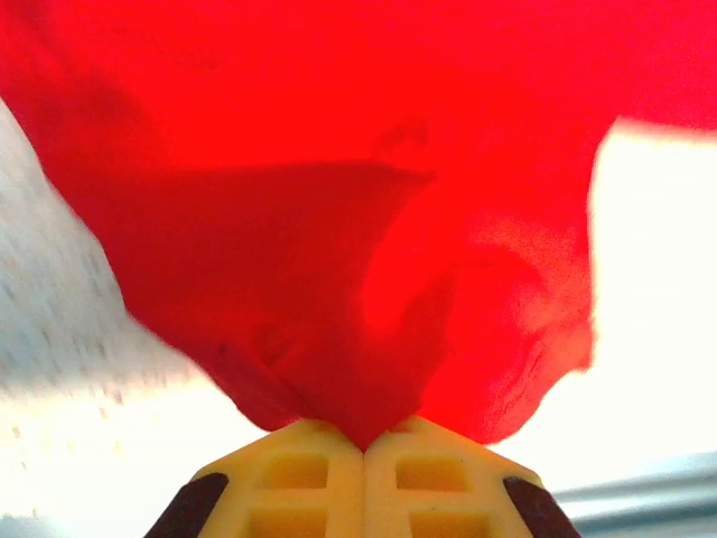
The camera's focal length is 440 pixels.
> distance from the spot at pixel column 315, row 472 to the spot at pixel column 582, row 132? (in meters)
Just about 0.167 metres.
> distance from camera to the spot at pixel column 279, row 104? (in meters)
Its depth is about 0.143 metres.
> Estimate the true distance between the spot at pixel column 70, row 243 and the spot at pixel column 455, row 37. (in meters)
Somewhere around 0.148 metres.
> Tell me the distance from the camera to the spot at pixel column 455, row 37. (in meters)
The depth is 0.156 metres.
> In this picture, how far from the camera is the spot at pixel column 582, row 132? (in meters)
0.175 metres or so.
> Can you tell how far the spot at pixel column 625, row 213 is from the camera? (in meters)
The depth is 0.185 metres.
